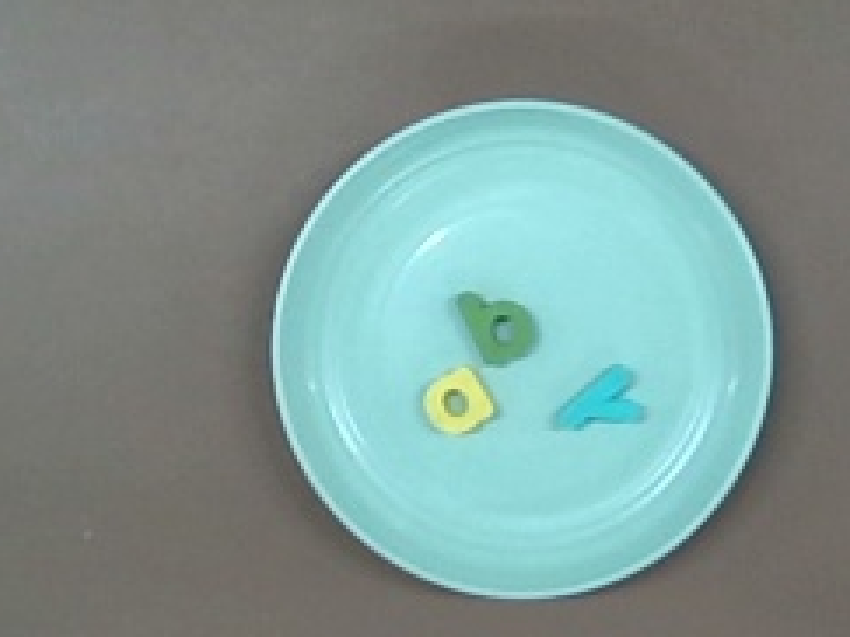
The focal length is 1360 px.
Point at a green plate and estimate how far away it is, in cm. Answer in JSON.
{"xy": [606, 260], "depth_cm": 55.4}
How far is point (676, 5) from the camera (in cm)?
55.3
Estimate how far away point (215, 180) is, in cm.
56.6
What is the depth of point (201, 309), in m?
0.569
